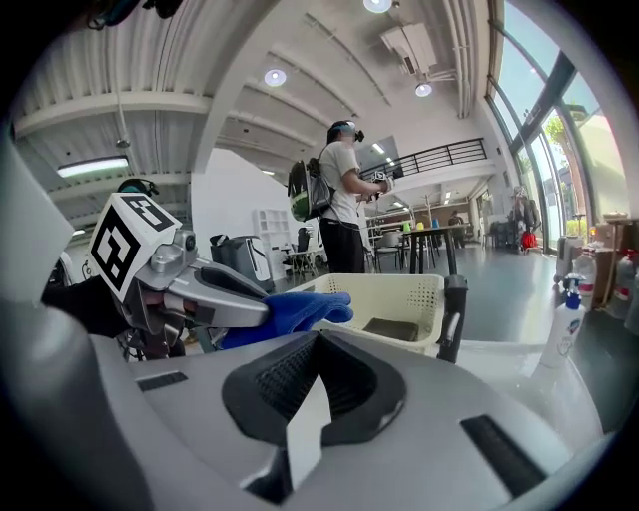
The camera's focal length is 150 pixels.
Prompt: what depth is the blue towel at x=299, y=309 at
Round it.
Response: 0.14 metres.

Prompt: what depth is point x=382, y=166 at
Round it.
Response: 5.40 metres.

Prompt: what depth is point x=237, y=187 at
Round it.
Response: 3.08 metres.

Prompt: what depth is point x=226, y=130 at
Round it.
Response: 4.14 metres.

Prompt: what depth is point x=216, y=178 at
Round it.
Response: 2.61 metres.

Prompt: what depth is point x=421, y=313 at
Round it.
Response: 0.33 metres.

